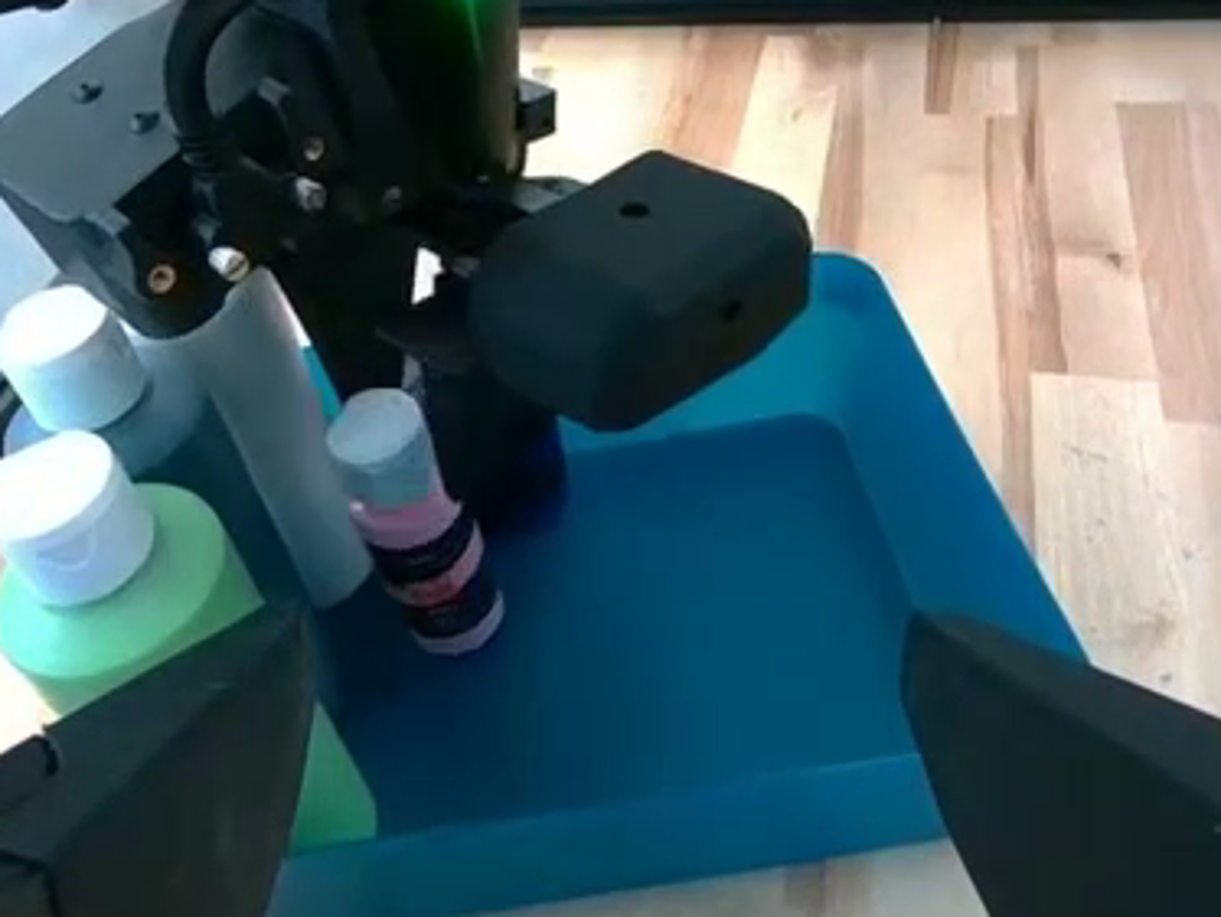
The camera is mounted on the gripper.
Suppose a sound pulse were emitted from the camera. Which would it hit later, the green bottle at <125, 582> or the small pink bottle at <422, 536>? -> the small pink bottle
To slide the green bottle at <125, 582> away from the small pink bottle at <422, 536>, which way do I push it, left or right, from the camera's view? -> left
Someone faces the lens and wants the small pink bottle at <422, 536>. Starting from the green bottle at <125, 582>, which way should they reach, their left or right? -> left
